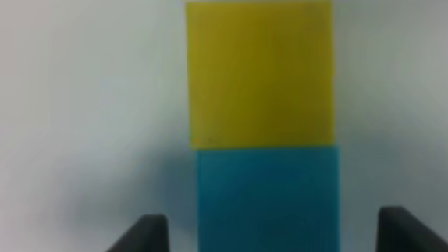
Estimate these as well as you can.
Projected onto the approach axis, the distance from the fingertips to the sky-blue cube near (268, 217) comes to 0.007 m.
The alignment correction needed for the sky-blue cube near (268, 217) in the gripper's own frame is 0.002 m to the right and 0.000 m up.
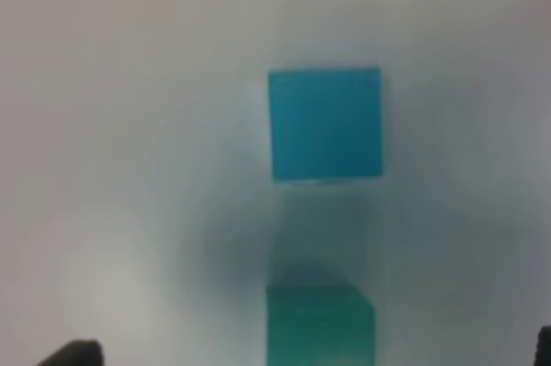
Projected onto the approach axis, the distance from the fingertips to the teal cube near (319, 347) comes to 0.059 m.
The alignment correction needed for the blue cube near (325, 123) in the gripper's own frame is 0.010 m to the right and 0.032 m up.
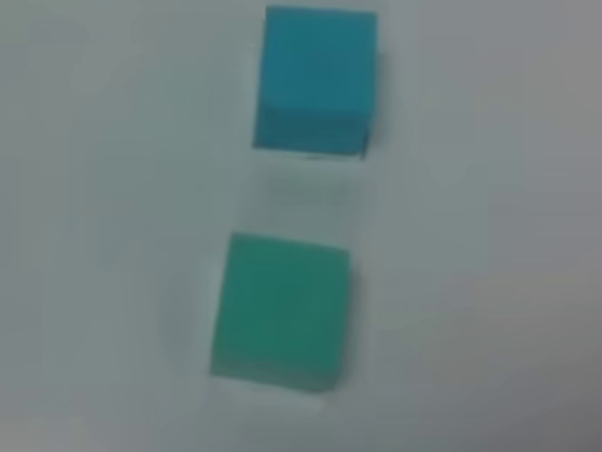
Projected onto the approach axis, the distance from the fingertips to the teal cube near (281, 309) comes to 0.178 m.
